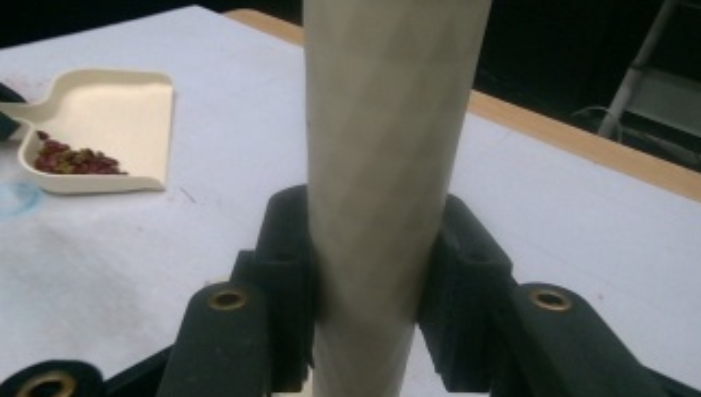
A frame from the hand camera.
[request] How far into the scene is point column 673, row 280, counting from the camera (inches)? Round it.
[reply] approximately 13 in
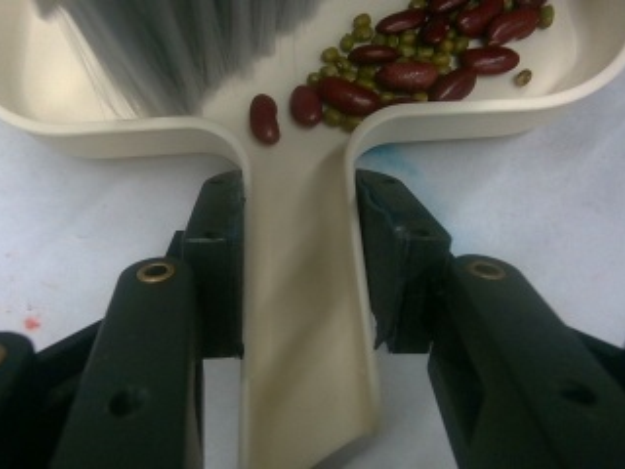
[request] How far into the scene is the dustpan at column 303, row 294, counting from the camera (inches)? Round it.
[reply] approximately 4 in
